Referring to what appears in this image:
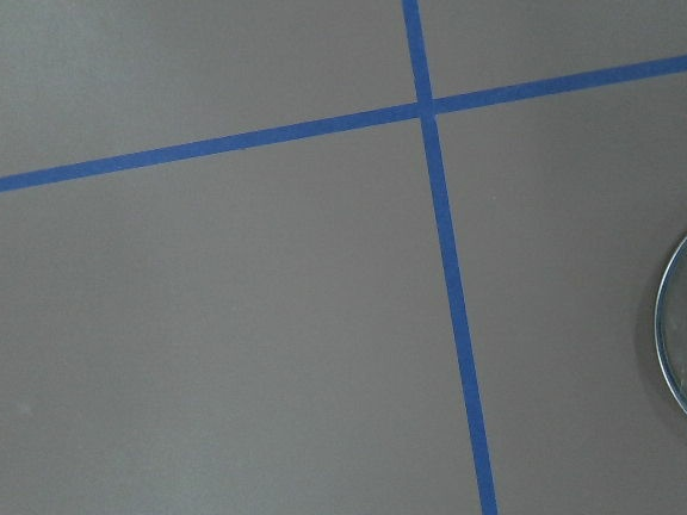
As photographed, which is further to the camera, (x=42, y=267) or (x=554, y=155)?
(x=42, y=267)

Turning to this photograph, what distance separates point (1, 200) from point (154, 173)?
112mm

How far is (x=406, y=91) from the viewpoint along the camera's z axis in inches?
14.16

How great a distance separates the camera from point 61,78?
1.261 feet

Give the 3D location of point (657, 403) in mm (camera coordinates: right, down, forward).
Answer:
(198, 92, 344)

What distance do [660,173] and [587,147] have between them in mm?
48

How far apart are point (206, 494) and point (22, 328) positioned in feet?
0.57

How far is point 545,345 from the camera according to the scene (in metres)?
0.35

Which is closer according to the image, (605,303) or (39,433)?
(605,303)

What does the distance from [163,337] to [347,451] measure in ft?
0.48

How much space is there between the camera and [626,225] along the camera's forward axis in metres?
0.34

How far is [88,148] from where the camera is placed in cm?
38.2

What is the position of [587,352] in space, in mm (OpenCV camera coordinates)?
(155, 60, 348)

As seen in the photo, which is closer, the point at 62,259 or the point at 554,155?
the point at 554,155

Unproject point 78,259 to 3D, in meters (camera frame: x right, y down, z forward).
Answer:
(-0.182, 0.001, 0.383)

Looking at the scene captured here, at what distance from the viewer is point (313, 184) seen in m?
0.37

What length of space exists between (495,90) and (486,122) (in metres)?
0.02

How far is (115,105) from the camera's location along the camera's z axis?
38.0cm

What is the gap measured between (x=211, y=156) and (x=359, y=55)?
0.387 ft

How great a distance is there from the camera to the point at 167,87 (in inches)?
14.81

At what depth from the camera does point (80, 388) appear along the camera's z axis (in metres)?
0.38
